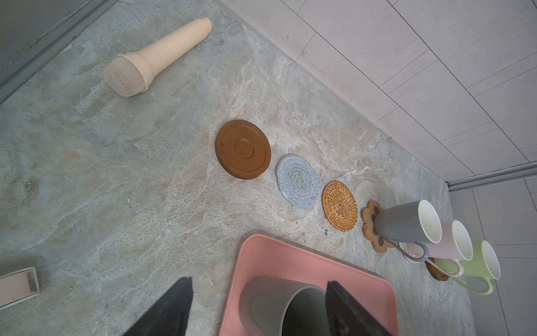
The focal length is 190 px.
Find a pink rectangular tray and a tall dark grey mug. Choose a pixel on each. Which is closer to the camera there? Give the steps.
Pink rectangular tray: at (267, 257), depth: about 31.2 cm
Tall dark grey mug: at (407, 223), depth: about 38.6 cm
Comparison: 31.2 < 38.6
Closer to the camera: pink rectangular tray
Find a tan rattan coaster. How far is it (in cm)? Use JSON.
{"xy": [340, 207], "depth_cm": 42.3}
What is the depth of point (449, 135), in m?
0.606
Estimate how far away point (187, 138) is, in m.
0.312
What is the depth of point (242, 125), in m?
0.359
